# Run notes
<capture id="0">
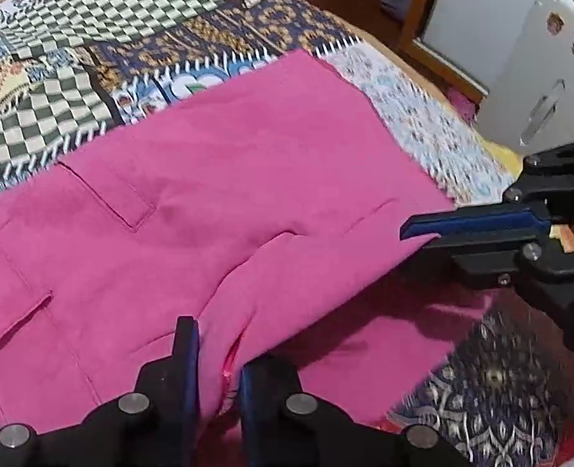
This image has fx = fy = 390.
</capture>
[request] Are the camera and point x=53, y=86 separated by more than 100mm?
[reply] yep
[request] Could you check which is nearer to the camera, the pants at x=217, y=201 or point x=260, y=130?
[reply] the pants at x=217, y=201
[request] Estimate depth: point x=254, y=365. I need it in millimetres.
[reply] 94mm
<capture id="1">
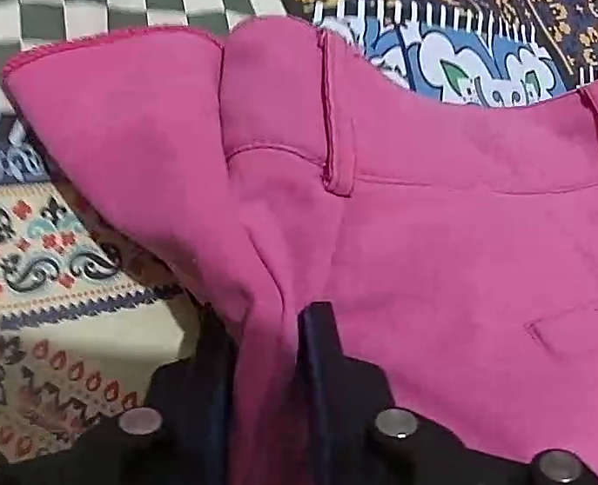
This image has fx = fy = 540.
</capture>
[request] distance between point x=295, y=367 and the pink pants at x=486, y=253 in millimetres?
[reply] 76mm
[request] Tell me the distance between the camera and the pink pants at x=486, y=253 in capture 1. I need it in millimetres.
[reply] 157mm
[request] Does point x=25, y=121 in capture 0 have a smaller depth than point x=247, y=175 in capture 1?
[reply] nope
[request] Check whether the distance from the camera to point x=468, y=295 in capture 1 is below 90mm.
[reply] nope
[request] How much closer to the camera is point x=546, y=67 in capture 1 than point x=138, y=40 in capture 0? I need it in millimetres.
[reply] 99mm
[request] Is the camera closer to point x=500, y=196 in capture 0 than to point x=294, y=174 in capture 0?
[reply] nope
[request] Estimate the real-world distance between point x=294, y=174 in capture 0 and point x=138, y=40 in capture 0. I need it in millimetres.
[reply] 292mm
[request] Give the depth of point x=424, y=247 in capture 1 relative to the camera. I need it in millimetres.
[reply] 148mm
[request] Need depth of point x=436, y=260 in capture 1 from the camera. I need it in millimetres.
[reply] 148mm
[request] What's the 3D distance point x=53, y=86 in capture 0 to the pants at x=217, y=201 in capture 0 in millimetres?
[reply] 218mm
